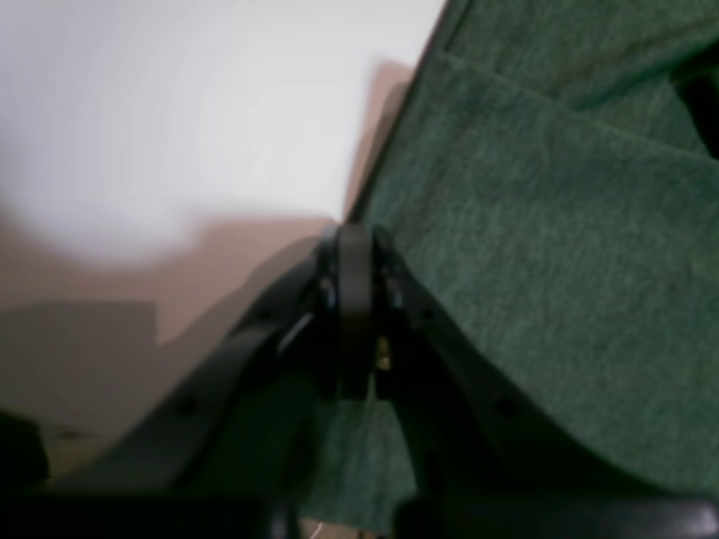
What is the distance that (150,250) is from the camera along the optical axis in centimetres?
12.3

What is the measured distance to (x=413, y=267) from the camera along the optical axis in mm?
126

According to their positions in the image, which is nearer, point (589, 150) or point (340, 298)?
point (340, 298)

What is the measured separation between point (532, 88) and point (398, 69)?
0.042 meters

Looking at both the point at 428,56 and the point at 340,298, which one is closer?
the point at 340,298

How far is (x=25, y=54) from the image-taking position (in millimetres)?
120

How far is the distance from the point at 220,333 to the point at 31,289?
0.194ft

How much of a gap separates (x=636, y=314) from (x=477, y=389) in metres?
0.093

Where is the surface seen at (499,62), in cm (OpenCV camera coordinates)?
(4.3, -6.3, 12.6)

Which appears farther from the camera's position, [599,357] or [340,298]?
[599,357]

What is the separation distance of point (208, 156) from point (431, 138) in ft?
0.223

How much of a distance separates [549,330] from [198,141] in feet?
0.404

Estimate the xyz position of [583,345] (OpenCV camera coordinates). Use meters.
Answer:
(0.071, 0.024, 0.129)

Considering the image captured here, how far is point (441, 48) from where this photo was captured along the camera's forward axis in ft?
0.407

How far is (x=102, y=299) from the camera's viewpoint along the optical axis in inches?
4.84

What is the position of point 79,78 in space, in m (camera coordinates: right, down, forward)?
(-0.085, -0.058, 0.121)

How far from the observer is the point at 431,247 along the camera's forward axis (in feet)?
0.413

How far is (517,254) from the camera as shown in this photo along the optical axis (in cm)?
12.7

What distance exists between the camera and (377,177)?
4.91 inches

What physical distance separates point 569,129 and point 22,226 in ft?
0.557

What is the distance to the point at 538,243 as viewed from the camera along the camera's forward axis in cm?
12.8
